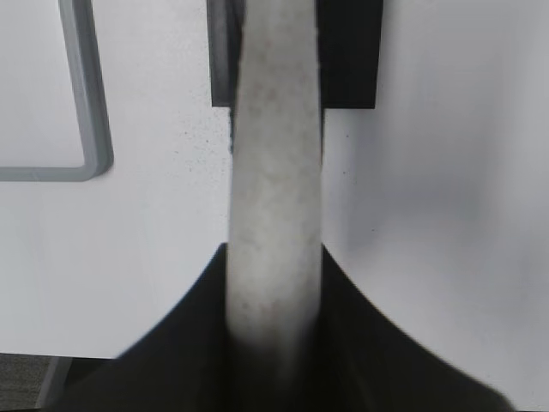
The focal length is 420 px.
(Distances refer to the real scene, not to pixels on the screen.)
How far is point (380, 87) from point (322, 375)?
0.145m

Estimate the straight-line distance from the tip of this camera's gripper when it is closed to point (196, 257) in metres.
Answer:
0.125

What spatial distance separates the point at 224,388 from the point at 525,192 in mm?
186

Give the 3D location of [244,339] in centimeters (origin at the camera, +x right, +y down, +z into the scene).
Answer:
(-0.6, 2.7, 7.6)

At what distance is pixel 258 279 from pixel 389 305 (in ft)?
0.615

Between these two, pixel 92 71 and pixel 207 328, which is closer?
pixel 207 328

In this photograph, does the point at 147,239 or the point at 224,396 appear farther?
the point at 147,239

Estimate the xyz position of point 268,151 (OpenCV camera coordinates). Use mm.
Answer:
(-1, -6, 68)

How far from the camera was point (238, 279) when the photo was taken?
0.245ft

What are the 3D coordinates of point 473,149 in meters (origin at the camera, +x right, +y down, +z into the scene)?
(0.095, -0.019, 0.204)

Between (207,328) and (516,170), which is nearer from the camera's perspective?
(207,328)

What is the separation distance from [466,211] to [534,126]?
0.165 ft

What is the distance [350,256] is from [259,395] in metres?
0.160

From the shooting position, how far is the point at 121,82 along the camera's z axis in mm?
205

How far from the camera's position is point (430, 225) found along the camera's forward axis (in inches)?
8.67

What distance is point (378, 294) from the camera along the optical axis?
238 mm

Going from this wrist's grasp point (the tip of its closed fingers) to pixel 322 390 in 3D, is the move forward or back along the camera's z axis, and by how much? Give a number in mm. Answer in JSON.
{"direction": "back", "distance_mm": 34}

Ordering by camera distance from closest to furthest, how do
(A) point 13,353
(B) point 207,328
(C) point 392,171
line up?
(B) point 207,328 → (C) point 392,171 → (A) point 13,353

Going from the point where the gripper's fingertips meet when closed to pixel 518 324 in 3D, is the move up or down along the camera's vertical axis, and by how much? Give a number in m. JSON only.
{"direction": "down", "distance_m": 0.050}

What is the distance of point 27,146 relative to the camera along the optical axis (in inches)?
8.49

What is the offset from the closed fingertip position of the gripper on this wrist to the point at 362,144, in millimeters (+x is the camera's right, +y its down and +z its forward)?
(44, -48, 87)

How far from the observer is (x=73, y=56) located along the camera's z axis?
197 millimetres

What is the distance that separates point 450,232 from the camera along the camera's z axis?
221 millimetres

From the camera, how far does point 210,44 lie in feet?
0.639

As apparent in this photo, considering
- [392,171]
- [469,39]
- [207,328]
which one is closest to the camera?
[207,328]

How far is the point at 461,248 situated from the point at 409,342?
16.8 cm

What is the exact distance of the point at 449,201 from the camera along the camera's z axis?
0.215m
